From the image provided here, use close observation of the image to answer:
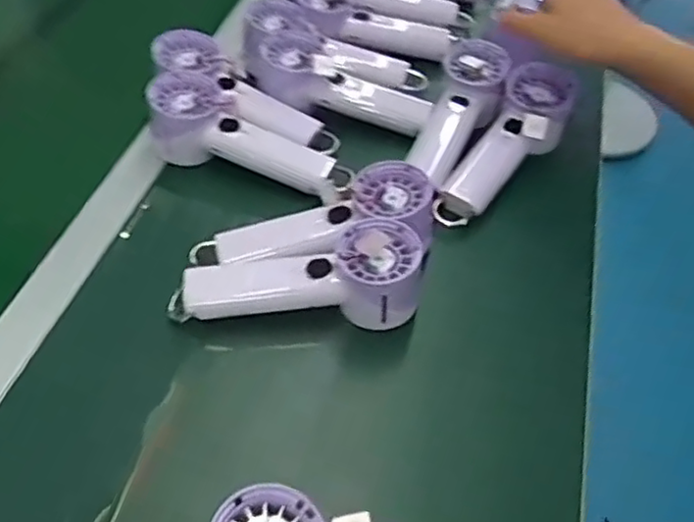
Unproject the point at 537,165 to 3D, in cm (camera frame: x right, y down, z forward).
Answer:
(17.7, -8.9, 62.1)

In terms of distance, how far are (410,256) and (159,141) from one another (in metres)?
0.274

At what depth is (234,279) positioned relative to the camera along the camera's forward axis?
1.644ft

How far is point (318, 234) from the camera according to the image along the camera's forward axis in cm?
52.2

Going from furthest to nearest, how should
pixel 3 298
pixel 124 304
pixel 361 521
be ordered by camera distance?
pixel 3 298 > pixel 124 304 > pixel 361 521

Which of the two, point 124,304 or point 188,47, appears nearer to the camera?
point 124,304

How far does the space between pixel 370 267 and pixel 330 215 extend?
0.219 ft

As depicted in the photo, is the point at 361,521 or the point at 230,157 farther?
the point at 230,157

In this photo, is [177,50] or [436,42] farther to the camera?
[436,42]

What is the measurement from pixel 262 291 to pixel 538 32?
12.61 inches

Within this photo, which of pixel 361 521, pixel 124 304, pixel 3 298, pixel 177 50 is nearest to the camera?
pixel 361 521

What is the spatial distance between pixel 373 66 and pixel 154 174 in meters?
0.253

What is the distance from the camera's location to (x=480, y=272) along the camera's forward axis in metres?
0.585

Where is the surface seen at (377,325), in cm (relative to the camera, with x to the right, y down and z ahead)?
(2.3, 4.9, 50.7)

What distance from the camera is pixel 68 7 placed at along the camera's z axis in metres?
2.108

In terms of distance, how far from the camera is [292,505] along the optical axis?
0.374 m

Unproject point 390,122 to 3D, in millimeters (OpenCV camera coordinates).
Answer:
(43, -136, 656)

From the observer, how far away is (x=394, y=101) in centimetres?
65.6

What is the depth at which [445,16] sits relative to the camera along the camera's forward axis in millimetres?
788

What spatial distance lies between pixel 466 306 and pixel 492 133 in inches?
6.62

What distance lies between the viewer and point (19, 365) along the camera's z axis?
505 mm

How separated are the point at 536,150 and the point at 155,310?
370 millimetres

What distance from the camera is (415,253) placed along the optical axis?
0.496 m
